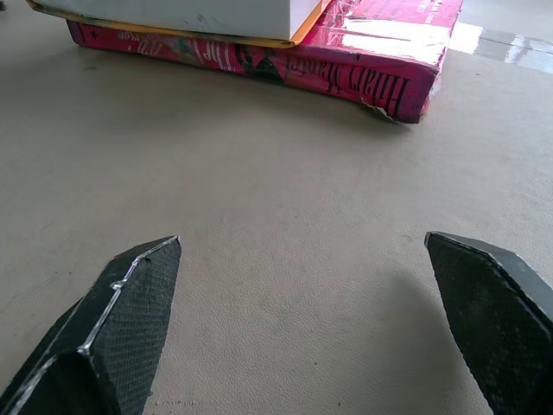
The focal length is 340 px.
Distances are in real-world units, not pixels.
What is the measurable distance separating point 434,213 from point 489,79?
124mm

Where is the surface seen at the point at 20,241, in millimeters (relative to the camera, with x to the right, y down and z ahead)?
(-89, 12, 119)

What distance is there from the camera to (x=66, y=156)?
151 mm

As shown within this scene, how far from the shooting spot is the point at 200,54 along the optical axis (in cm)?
20.0

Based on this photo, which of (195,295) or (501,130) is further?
(501,130)

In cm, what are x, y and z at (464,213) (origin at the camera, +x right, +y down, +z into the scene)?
(7.1, 0.2, 12.6)

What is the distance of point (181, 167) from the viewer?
14.7cm

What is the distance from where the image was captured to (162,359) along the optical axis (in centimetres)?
9.2

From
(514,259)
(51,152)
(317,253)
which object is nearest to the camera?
(514,259)

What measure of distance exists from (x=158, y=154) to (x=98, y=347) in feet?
0.35

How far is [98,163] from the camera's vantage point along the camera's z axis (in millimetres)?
149

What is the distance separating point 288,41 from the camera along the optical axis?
16.2cm

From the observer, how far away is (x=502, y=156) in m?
0.15

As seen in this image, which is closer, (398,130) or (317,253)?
(317,253)

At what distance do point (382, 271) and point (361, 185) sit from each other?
40mm

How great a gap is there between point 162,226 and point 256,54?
0.364ft

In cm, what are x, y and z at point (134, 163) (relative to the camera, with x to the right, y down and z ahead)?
(-6.0, -1.9, 14.8)

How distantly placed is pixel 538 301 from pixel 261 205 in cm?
8.9

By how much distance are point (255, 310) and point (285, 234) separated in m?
0.03

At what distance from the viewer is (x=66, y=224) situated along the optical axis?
12.4cm

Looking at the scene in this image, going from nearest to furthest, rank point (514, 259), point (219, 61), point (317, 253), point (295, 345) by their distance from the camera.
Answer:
point (514, 259), point (295, 345), point (317, 253), point (219, 61)

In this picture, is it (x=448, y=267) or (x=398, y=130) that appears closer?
(x=448, y=267)

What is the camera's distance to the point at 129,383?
0.216 feet
